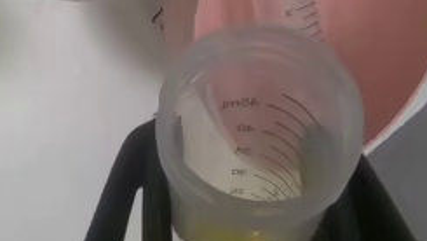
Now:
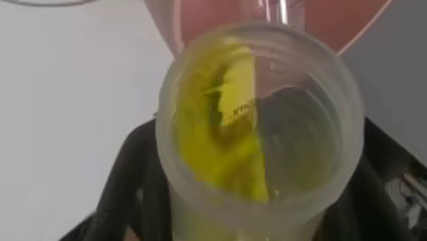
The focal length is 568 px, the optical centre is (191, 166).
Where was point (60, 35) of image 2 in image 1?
[113, 135]
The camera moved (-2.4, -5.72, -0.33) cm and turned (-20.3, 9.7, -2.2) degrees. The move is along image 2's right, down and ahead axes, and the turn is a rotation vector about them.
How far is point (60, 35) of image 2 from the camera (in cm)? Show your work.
In image 1: (113, 135)
Lens distortion: small
Corrected for the turn = (113, 135) rotated by (20.3, -9.7, 2.2) degrees = (4, -92)
Parallax in y = -92 - 35 = -127 px
Pixels from centre = -92 - 166 = -258 px
Depth = (focal length · move down - pixels from centre · move ahead) / parallax = (568 · (-5.72) - (-258) · (-0.33)) / (-127) = (-3248.96 - 85.14) / (-127) = -3334.1 / (-127) = 26.3 cm
